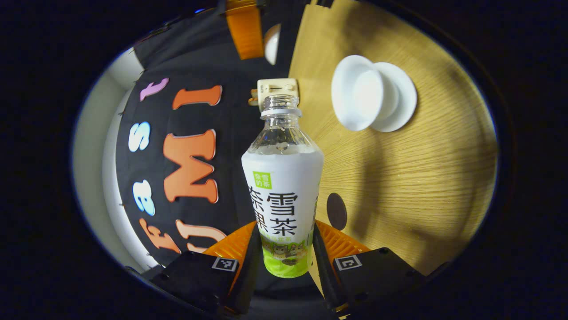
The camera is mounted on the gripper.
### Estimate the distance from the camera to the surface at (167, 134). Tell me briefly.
Estimated at 51.8 centimetres.

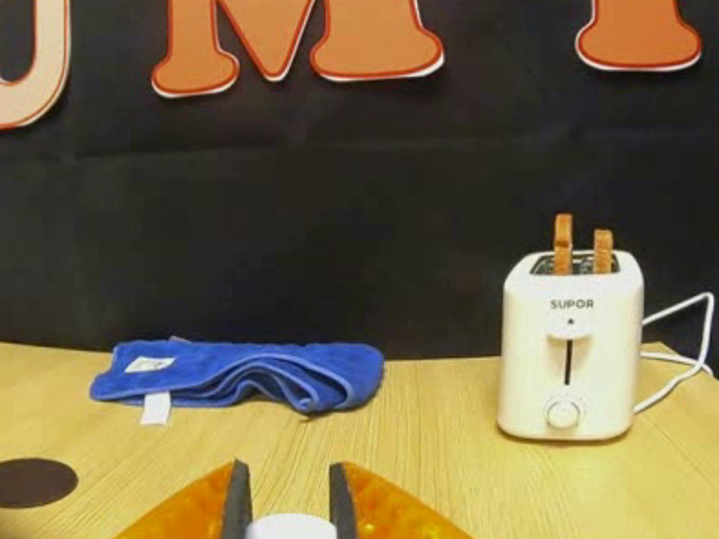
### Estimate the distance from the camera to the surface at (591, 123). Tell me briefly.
Estimated at 55.2 centimetres.

